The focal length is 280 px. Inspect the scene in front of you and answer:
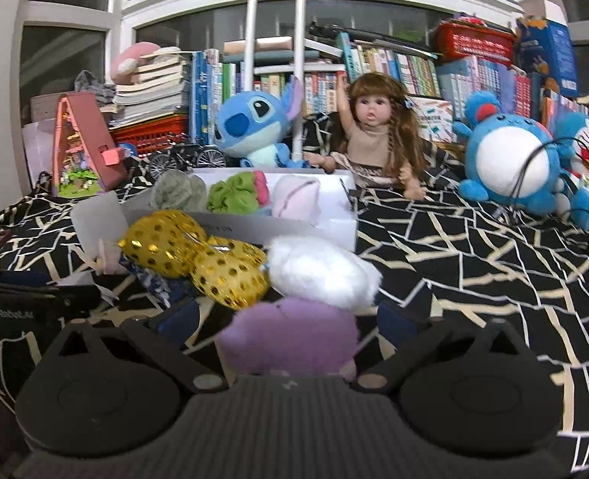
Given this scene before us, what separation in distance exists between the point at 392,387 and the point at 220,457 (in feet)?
0.13

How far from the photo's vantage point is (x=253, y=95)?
1.503 ft

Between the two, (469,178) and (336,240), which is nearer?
(336,240)

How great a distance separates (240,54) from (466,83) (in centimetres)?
52.3

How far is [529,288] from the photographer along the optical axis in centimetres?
20.9

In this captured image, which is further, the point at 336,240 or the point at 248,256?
the point at 336,240

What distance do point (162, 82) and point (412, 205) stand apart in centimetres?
57.5

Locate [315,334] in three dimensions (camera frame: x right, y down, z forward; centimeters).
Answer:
(1.1, 5.0, 14.4)

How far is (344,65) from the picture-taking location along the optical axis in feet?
1.69

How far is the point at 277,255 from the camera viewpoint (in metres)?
0.18

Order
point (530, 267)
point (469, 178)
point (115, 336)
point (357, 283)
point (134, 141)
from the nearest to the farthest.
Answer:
point (115, 336) < point (357, 283) < point (530, 267) < point (469, 178) < point (134, 141)

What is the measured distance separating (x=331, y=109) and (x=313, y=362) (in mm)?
570

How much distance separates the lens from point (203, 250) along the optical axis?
7.57 inches

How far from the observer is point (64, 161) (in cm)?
47.5

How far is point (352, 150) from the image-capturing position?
1.680 feet

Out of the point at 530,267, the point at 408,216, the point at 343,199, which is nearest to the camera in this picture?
the point at 530,267

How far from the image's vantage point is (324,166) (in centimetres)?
54.0

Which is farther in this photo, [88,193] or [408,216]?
[88,193]

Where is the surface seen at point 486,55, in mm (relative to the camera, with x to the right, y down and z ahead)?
(482, -452, 464)

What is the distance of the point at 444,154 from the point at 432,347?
56.8cm

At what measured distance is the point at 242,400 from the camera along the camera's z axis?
0.05 metres

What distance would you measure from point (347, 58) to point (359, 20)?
32.4cm

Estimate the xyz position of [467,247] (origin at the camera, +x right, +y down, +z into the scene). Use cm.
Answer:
(20.5, 1.0, 28.9)
